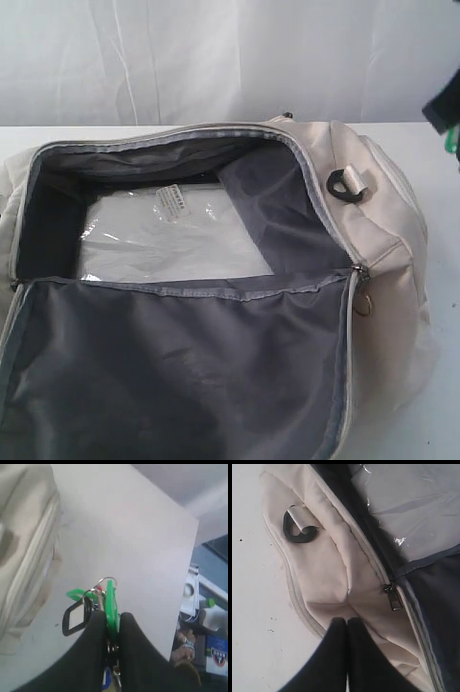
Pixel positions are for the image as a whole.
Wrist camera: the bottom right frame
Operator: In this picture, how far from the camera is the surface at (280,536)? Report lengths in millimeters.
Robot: 286 mm
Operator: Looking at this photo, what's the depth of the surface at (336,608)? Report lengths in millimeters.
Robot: 246 mm
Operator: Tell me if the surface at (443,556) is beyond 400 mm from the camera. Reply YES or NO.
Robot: NO
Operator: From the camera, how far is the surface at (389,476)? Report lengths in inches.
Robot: 13.2 in
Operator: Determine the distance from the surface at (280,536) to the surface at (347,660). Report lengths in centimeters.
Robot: 21.7 cm
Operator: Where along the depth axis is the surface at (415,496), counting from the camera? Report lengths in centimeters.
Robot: 31.8 cm
